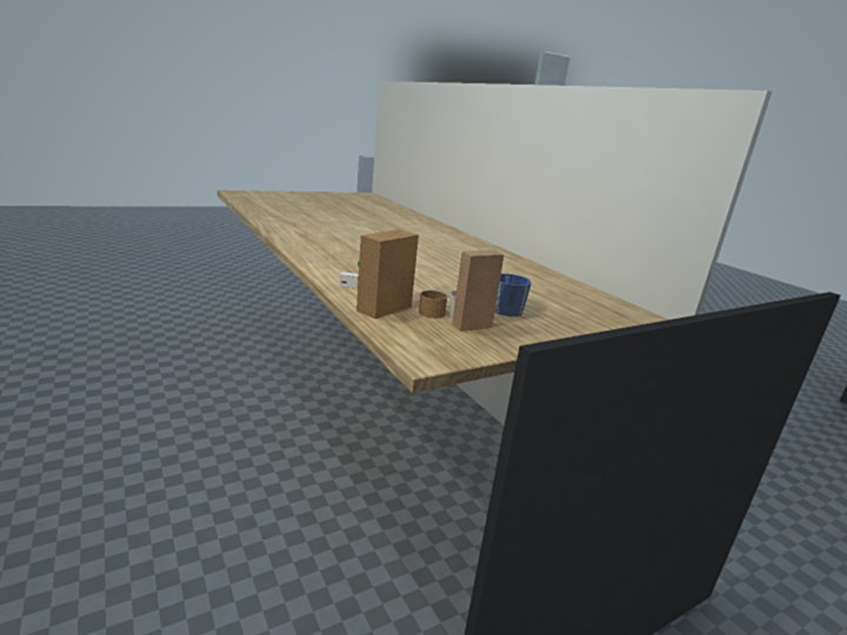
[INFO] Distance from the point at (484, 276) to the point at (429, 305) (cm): 14.6
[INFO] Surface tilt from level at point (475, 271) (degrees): 90
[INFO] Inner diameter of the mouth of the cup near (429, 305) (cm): 5.8
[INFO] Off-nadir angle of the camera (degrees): 68
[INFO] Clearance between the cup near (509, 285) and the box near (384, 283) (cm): 19.1
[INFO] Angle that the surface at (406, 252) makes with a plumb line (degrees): 0
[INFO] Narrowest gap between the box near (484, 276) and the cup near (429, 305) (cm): 4.4
